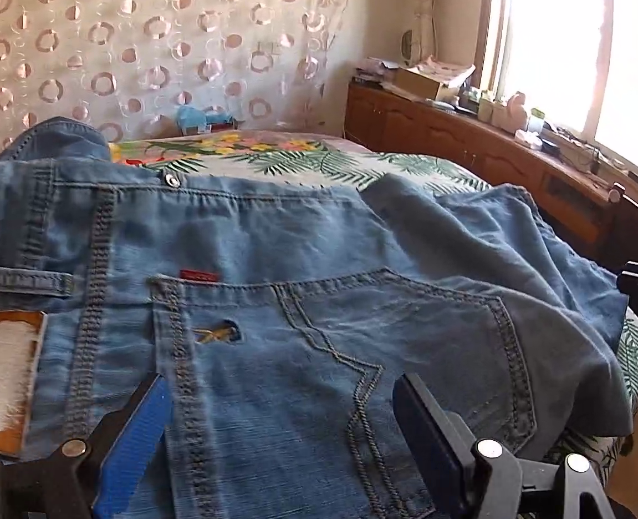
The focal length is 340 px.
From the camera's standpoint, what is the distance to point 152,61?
1.523 metres

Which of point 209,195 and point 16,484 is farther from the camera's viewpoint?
point 209,195

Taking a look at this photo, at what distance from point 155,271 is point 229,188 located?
0.255ft

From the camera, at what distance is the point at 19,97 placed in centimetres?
118.6

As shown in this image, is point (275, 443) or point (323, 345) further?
point (323, 345)

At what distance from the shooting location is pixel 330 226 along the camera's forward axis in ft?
0.767

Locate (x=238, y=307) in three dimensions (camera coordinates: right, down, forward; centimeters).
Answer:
(-4.0, 2.4, 16.5)

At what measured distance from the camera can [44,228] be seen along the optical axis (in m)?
0.127

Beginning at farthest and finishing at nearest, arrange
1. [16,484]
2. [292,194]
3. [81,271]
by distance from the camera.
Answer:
[292,194] > [81,271] > [16,484]

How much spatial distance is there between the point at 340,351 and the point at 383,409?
35 millimetres

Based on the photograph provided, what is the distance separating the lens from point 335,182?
374 mm

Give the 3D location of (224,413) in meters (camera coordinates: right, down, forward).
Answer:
(-0.035, 0.058, 0.117)

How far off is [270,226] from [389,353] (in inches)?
4.33

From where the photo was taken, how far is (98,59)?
134.5cm

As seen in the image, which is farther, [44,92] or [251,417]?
[44,92]

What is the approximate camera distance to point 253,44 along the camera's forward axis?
68.31 inches

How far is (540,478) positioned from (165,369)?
0.449 ft

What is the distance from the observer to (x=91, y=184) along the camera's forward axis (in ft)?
0.470

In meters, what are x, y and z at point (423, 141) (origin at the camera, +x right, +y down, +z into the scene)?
(0.574, -0.642, 1.735)

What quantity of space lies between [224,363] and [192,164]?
0.300 metres

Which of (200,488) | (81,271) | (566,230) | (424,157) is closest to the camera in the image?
(200,488)

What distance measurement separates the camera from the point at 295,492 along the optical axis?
9.8cm

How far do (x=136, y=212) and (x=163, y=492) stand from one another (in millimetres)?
138
